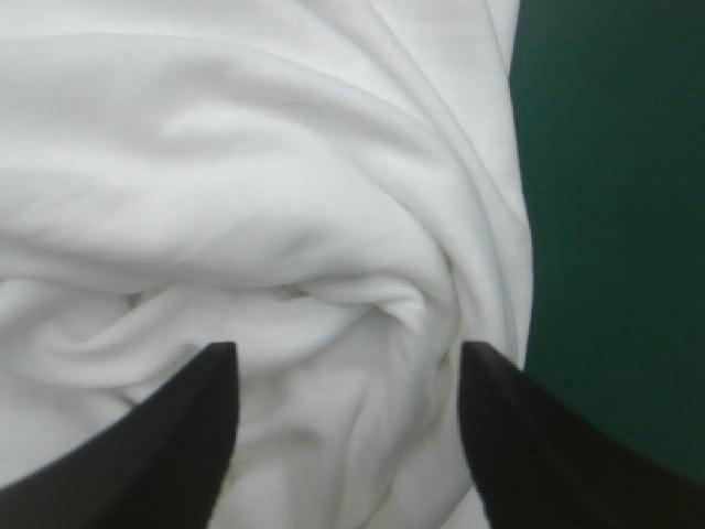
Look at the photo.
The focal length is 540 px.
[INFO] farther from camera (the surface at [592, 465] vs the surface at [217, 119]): The surface at [217, 119].
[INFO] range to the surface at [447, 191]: 17.5 cm.
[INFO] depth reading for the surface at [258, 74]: 17.0 cm.
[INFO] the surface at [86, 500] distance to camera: 6.3 cm.
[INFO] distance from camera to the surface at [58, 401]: 17.8 cm.
